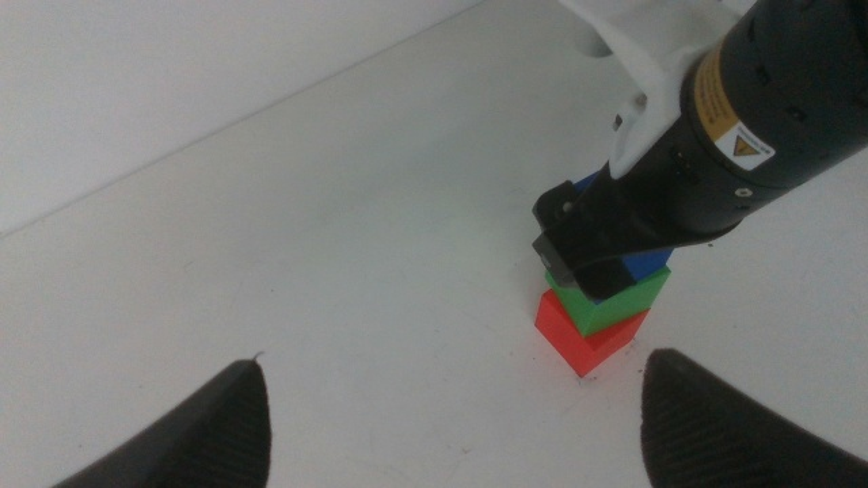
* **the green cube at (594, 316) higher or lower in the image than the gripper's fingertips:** higher
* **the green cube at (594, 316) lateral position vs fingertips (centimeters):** right by 9.4
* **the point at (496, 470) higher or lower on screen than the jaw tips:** lower
